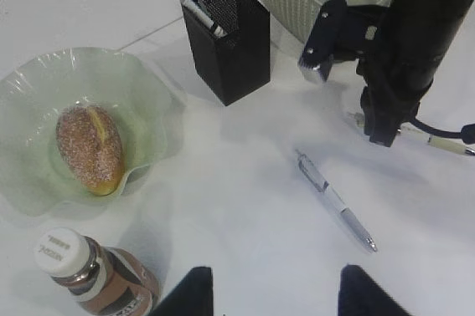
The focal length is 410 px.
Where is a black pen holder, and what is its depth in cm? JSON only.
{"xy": [231, 62], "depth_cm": 47.4}
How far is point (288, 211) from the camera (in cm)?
46.2
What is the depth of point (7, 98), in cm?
47.6
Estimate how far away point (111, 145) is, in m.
0.445
